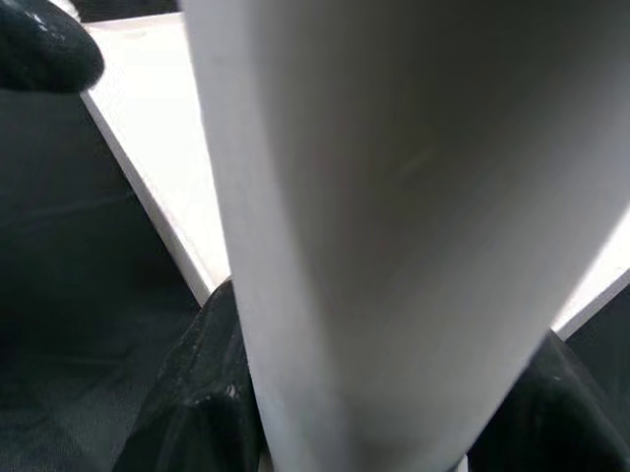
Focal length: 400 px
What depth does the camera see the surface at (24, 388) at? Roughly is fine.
~12 cm.

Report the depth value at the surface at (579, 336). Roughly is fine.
~15 cm.

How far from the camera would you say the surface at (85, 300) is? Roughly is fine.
~14 cm.

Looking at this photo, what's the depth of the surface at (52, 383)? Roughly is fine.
~12 cm.

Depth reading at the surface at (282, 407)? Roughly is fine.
~6 cm.

